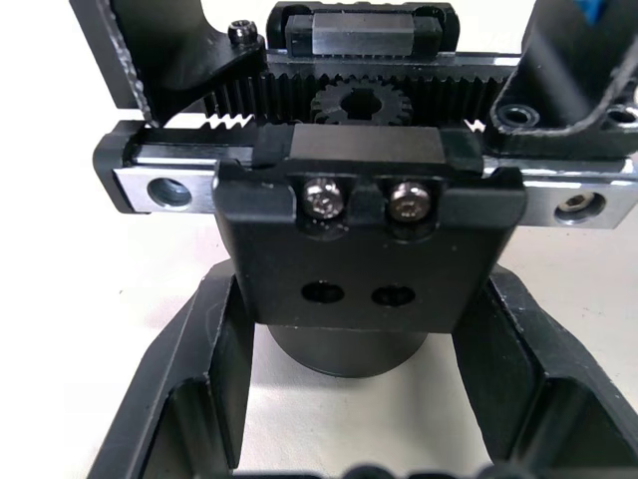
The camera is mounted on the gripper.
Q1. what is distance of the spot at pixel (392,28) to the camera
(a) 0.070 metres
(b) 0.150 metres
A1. (a) 0.070 metres

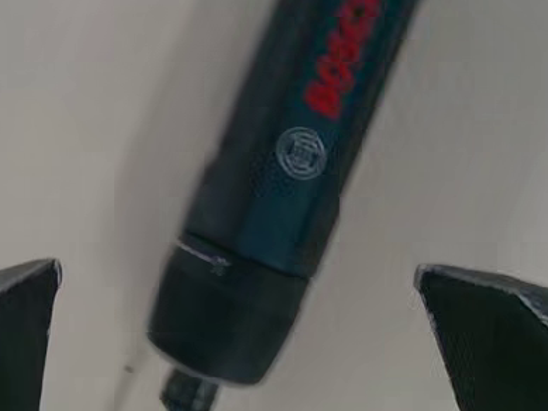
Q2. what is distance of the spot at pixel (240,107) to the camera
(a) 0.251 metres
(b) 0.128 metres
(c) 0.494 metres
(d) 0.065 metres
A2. (b) 0.128 metres

